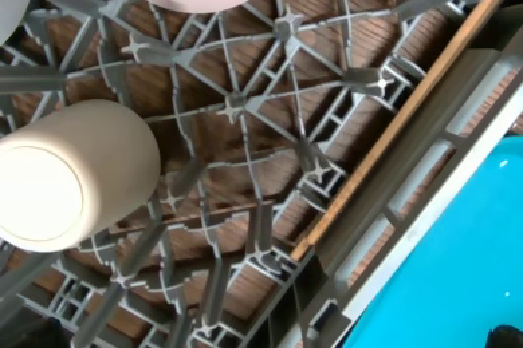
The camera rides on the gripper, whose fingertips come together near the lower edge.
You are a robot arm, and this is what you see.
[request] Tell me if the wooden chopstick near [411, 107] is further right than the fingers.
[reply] yes
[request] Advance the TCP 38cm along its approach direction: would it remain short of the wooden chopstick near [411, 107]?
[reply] no
